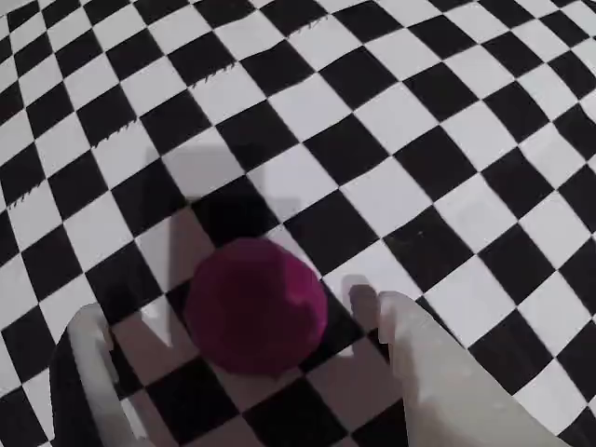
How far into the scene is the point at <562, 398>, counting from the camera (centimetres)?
12.8
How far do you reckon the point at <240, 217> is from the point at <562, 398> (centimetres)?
11.1
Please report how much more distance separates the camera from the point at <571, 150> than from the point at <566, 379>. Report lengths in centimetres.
3.3
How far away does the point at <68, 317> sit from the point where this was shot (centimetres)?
13.2
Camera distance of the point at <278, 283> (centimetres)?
11.1
